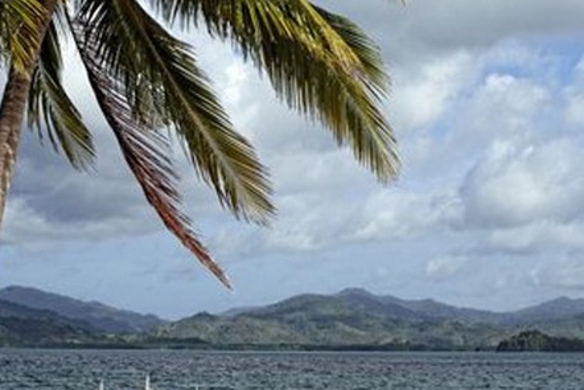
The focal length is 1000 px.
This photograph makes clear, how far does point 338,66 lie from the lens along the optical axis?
8.70m

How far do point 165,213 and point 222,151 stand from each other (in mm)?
875

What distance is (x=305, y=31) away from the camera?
28.3 feet

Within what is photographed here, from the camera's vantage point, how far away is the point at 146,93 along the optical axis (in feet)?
33.9

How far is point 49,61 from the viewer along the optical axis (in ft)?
36.8

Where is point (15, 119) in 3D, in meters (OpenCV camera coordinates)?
(-2.54, -0.69, 9.27)

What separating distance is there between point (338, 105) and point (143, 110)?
7.52ft

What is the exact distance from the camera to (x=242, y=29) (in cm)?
909

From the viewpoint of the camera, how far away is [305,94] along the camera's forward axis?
9.26m

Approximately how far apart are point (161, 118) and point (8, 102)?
1650mm

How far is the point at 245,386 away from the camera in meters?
73.1

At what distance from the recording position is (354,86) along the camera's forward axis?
29.2ft

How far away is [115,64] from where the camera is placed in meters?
10.1

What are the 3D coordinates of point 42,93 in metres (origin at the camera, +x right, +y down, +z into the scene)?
(-2.80, -1.15, 11.34)

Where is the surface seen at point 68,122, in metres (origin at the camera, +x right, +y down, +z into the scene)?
(-2.62, -0.86, 11.81)
